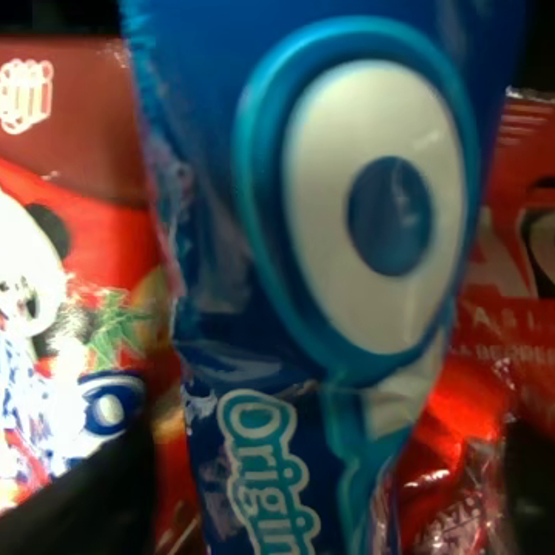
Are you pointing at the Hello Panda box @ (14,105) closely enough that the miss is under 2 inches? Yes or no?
No.
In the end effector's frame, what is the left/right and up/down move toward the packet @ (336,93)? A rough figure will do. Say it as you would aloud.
Right: zero inches and up: three inches.
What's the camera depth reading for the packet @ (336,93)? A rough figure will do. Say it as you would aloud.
Two inches.
